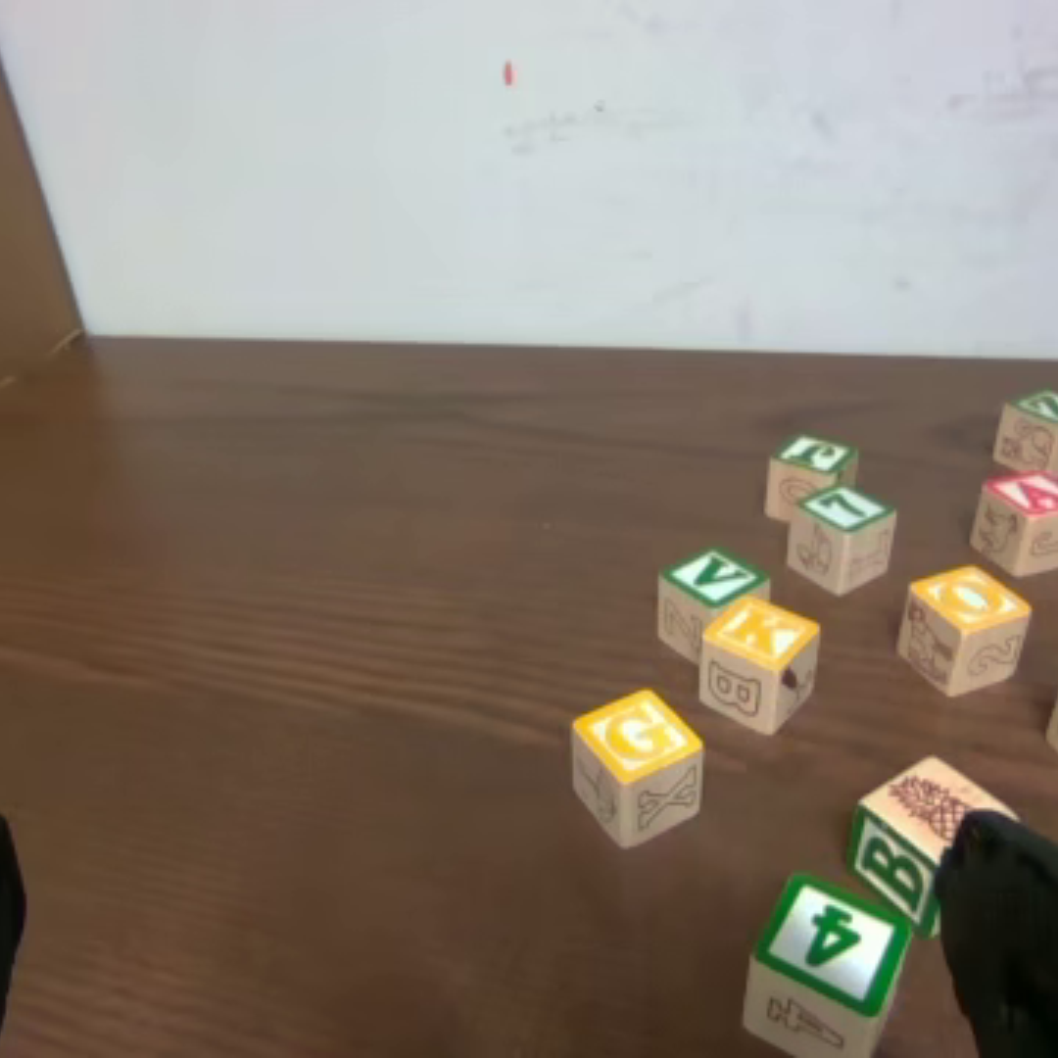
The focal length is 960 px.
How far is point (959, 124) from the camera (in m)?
0.502
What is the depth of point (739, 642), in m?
0.322
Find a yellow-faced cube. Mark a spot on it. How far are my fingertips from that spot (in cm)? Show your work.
Where the fingertips would meet: pixel (461, 869), depth: about 9.5 cm
Yellow-faced cube: pixel (965, 618), depth: about 32.2 cm
Forward = object depth - fingertip depth = 32.2 - 9.5 = 22.7 cm
Right of the fingertips: about 16.8 cm
Down from the fingertips: about -0.4 cm
Total distance = sqrt(forward^2 + right^2 + down^2) = sqrt(22.7^2 + 16.8^2 + (-0.4)^2) = 28.2 cm
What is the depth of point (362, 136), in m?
0.597
